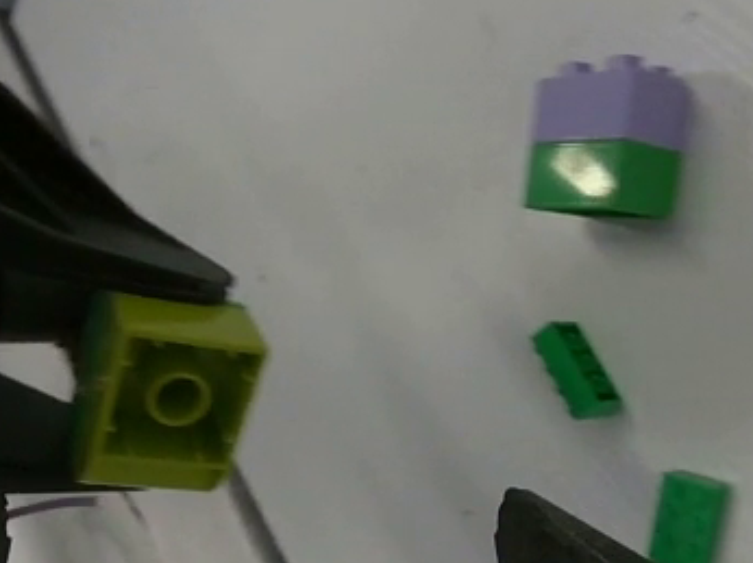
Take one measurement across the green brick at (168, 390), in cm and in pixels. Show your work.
True size ≈ 4.1 cm
Endpoints: (160, 485), (177, 303)
Apparent size = √((177 − 160)² + (485 − 303)²) = 183 px
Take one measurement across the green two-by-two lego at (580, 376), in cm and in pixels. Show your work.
True size ≈ 3.4 cm
Endpoints: (551, 322), (601, 416)
Apparent size = √((601 − 551)² + (416 − 322)²) = 106 px
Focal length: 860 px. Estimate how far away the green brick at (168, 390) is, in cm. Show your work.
Distance = focal length × true size ÷ apparent size = 860 × 4.1 ÷ 183 = 19.3 cm
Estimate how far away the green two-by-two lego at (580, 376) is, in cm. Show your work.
Distance = focal length × true size ÷ apparent size = 860 × 3.4 ÷ 106 = 27.6 cm
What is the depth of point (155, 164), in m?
0.50
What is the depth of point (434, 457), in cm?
33.7
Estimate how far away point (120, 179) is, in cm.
53.9
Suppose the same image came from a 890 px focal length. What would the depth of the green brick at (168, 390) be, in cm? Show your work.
Distance = focal length × true size ÷ apparent size = 890 × 4.1 ÷ 183 = 19.9 cm
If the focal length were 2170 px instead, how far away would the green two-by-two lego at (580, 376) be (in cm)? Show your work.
Distance = focal length × true size ÷ apparent size = 2170 × 3.4 ÷ 106 = 69.6 cm
